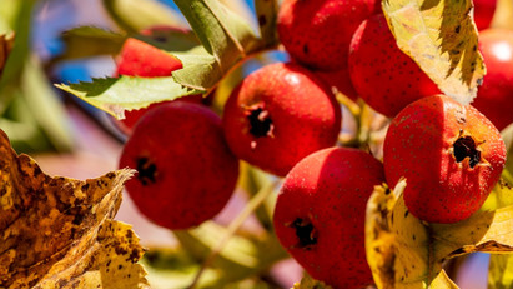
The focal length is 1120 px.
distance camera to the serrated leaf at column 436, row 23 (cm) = 12.1
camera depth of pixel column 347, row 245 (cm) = 12.5
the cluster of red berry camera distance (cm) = 13.5
